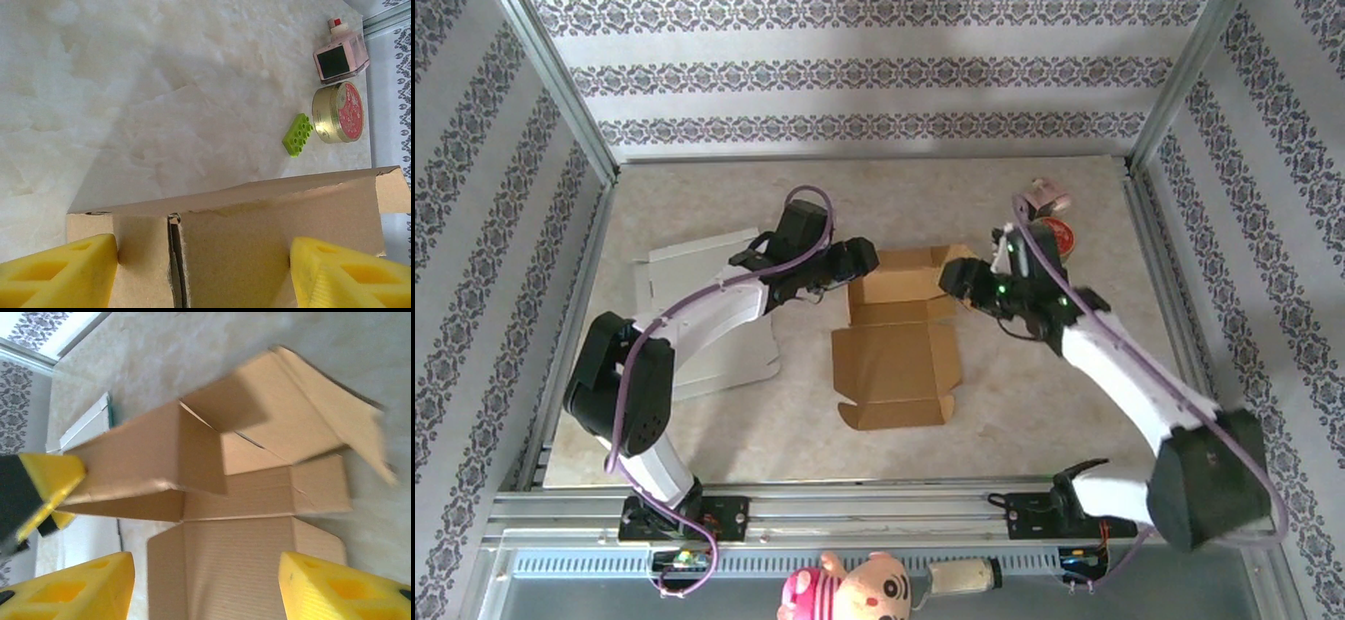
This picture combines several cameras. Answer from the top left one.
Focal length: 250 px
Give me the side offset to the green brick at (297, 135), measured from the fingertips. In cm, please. 13.2 cm right
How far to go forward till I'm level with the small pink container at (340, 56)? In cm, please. approx. 34.7 cm
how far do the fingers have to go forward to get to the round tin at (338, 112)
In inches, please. approx. 11.8 in
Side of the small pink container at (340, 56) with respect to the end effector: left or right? right
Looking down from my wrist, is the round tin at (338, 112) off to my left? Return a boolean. false
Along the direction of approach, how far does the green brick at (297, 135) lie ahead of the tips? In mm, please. approx. 261 mm
